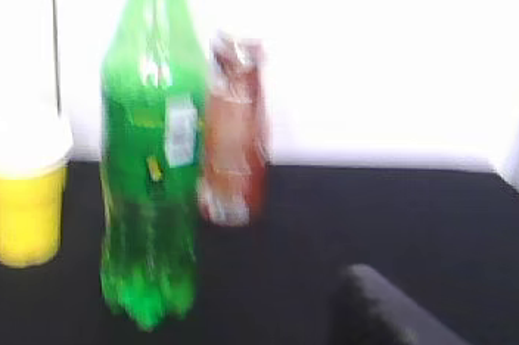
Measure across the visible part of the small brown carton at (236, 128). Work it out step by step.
True size: about 12.7 cm
Edges: (229, 226), (244, 40)
Apparent size = sqrt((244 - 229)^2 + (226 - 40)^2) = 187 px
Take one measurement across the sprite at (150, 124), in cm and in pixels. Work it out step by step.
True size: about 5.3 cm
Edges: (103, 124), (203, 125)
Apparent size = sqrt((203 - 103)^2 + (125 - 124)^2) = 100 px
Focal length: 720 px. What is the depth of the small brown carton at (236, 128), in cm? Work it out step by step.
Distance = focal length * true size / apparent size = 720 * 12.7 / 187 = 48.9 cm
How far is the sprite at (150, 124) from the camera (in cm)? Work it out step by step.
Distance = focal length * true size / apparent size = 720 * 5.3 / 100 = 38.2 cm
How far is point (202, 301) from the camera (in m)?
0.43
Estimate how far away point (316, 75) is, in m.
0.61
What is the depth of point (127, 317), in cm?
41.6
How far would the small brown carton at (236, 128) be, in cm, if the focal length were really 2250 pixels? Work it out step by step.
Distance = focal length * true size / apparent size = 2250 * 12.7 / 187 = 152.8 cm
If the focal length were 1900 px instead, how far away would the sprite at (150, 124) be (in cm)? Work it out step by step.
Distance = focal length * true size / apparent size = 1900 * 5.3 / 100 = 100.7 cm
